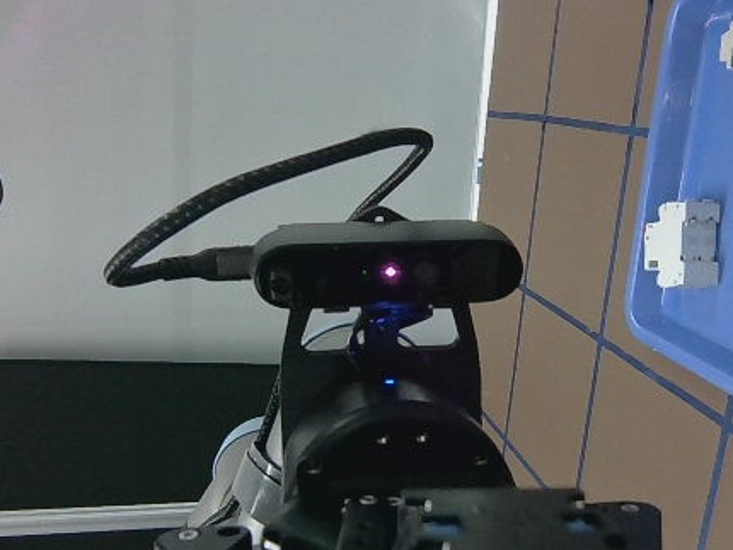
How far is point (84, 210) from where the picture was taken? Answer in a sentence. From the lens, point (84, 210) is about 6.9 ft away.
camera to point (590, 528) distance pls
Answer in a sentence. The z-distance from the camera to point (590, 528) is 0.4 ft.
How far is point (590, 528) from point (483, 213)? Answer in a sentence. The real-world distance between point (590, 528) and point (483, 213) is approximately 4.0 ft.
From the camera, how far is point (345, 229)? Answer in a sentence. Measured from the camera, point (345, 229) is 0.8 ft away.
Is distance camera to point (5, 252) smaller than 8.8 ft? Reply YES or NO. YES
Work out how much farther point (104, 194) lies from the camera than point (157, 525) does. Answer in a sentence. Point (104, 194) sits deeper in the scene than point (157, 525), by 2.6 ft.
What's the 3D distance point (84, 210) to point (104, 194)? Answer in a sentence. Between point (84, 210) and point (104, 194), the distance is 0.2 ft.
